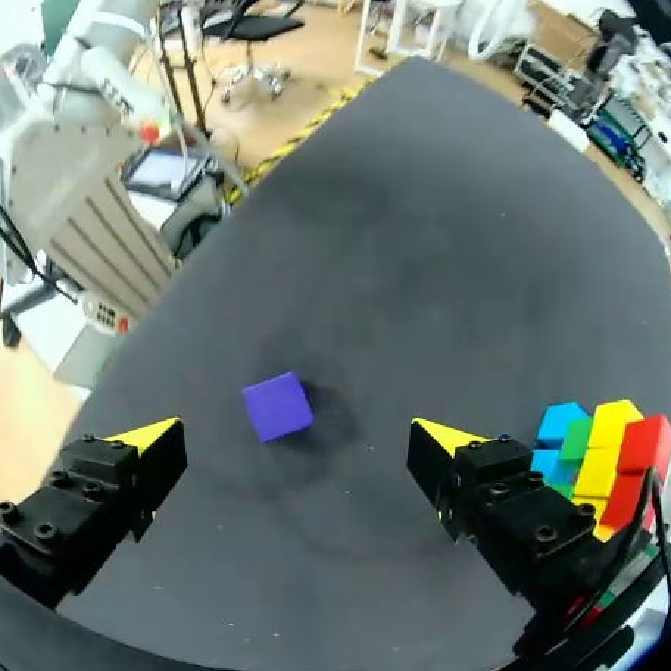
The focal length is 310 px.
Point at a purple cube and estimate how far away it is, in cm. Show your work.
Location: (277, 405)
Endpoints: (249, 417), (305, 396)
Apparent size = √((305 - 249)² + (417 - 396)²) = 60 px
Real size ≈ 3.0 cm
Depth = focal length × real size / apparent size = 310 × 3.0 / 60 = 15.5 cm
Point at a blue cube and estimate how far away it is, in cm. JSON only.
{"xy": [561, 414], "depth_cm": 17.0}
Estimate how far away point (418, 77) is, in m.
0.322
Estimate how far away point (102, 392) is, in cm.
17.4
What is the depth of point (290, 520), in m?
0.155
